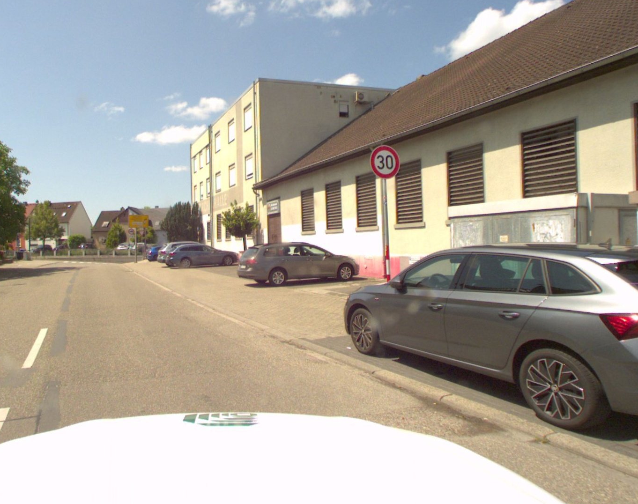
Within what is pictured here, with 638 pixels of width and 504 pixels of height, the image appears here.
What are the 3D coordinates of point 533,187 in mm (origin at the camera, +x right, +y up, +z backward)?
(5019, 1586, -12670)

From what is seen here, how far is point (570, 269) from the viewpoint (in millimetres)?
4366

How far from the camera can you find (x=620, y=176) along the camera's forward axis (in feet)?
36.0

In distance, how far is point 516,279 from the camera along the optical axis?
4661 mm

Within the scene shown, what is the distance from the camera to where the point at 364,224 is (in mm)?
18937

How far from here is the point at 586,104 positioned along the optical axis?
37.7 feet

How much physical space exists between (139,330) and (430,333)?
489cm

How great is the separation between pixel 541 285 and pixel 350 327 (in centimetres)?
284

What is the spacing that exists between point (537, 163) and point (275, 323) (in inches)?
311

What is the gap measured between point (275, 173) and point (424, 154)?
14.0 metres

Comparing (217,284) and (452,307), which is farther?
(217,284)

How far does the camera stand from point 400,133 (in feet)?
51.2

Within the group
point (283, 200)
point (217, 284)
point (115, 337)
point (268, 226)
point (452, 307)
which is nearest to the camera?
point (452, 307)

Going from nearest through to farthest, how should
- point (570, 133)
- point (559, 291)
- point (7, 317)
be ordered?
1. point (559, 291)
2. point (7, 317)
3. point (570, 133)

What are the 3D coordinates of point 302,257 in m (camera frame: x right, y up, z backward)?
(-0.75, -0.19, -16.24)

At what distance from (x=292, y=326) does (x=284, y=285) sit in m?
7.44

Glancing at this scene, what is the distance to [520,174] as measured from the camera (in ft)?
42.4

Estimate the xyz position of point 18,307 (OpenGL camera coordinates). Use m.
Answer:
(-7.83, -1.46, -10.48)

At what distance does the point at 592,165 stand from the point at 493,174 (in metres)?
2.47

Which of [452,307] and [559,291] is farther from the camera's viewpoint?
[452,307]

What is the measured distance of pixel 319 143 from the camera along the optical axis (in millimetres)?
29795

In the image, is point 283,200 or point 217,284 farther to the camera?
point 283,200

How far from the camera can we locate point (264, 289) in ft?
48.1
